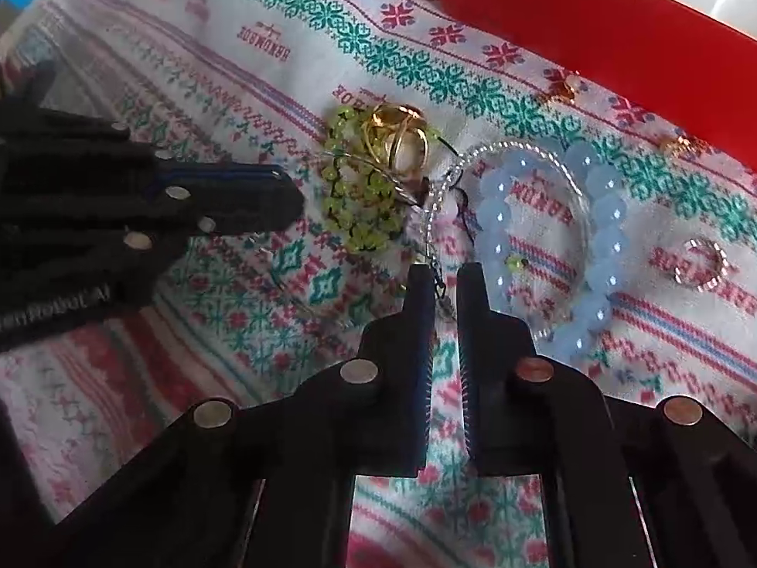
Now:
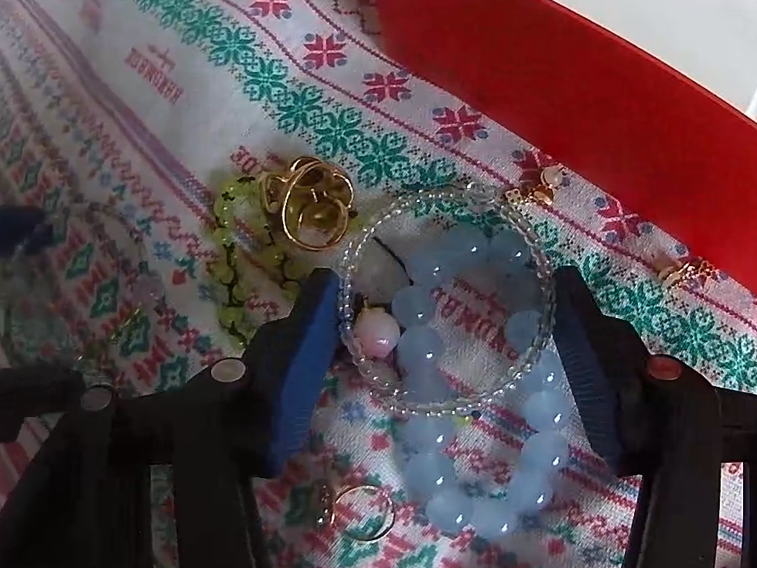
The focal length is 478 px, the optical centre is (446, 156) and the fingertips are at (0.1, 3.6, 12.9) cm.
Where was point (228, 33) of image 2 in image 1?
[322, 7]
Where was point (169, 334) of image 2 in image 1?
[289, 224]
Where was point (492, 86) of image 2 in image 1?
[525, 25]
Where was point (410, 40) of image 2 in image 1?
out of view
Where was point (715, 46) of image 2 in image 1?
out of view
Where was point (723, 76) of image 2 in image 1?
out of view
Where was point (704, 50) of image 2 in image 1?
out of view
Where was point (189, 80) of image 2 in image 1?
[295, 42]
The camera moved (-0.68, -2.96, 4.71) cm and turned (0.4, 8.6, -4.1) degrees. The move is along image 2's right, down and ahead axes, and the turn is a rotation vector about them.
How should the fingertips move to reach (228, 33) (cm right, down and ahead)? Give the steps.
In image 1: (322, 7)
Lens distortion: large, but it has little effect on this depth
Corrected for the turn = (322, 7) rotated by (-0.4, -8.6, 4.1) degrees = (254, -8)
Parallax in y = -8 - 33 = -41 px
Pixels from centre = -8 - 156 = -164 px
Depth = (focal length * move down - pixels from centre * move ahead) / parallax = (478 * (-2.96) - (-164) * 4.71) / (-41) = (-1414.88 - (-772.44)) / (-41) = -642.44 / (-41) = 15.7 cm
Right of the camera: about -8.0 cm
Down from the camera: about -4.5 cm
Offset = (right, down, depth) - fingertips = (-8.0, -4.5, 15.7) - (0.1, 3.6, 12.9) = (-8.1, -8.1, 2.8) cm
Is that point where the fingertips would close? no
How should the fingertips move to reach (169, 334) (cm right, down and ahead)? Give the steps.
In image 1: (289, 224)
Lens distortion: too large to triangulate
Depth by eye: about 11.4 cm
Right of the camera: about -8.0 cm
Down from the camera: about 5.1 cm
Offset = (right, down, depth) - fingertips = (-8.0, 5.1, 11.4) - (0.1, 3.6, 12.9) = (-8.1, 1.5, -1.5) cm
Is that point where the fingertips would close? no
